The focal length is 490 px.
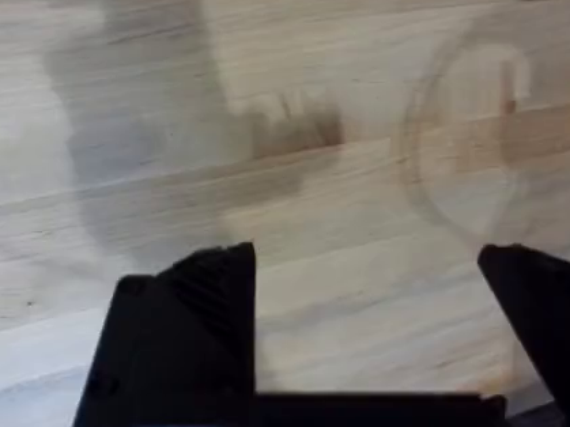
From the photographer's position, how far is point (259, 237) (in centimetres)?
39.5

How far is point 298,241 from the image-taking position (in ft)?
1.34

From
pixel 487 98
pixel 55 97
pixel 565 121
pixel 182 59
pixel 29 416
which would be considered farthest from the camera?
pixel 565 121

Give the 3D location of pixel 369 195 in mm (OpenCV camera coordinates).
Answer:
(70, -15, 419)

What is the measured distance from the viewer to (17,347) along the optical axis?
0.35 metres

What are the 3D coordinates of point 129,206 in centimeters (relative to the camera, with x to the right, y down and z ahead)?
(-11.1, -0.5, 34.9)

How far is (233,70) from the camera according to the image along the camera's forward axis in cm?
34.5

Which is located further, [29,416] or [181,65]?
[29,416]

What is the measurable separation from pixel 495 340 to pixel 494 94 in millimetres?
262

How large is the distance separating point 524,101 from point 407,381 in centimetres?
28.9

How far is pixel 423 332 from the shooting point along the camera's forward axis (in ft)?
1.62

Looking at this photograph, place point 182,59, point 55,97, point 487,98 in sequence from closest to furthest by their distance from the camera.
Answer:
point 55,97, point 182,59, point 487,98

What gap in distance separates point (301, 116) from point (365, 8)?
0.290 ft

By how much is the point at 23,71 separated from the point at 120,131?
67 mm

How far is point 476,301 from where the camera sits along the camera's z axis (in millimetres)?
505

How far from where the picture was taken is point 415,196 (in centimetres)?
43.6

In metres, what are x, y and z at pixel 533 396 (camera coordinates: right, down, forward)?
(0.289, 0.213, 0.592)

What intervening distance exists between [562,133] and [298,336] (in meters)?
0.30

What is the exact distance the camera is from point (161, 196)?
35.5cm

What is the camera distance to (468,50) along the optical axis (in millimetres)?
407

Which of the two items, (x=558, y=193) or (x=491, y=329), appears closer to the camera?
(x=558, y=193)

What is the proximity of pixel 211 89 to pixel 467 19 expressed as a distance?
210 mm
